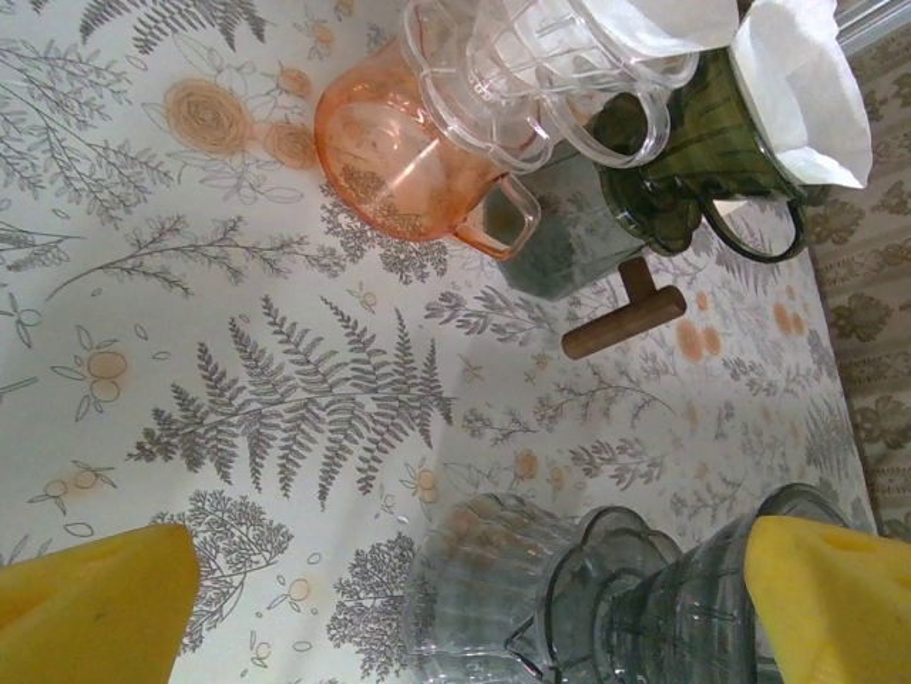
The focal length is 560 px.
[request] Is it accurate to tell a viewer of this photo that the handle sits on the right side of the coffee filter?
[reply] No
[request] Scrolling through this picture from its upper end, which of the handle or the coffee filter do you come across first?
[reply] The coffee filter
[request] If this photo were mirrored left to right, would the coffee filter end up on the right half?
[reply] No
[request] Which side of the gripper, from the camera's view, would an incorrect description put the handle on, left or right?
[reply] Left
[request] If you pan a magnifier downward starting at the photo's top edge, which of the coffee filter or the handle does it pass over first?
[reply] The coffee filter
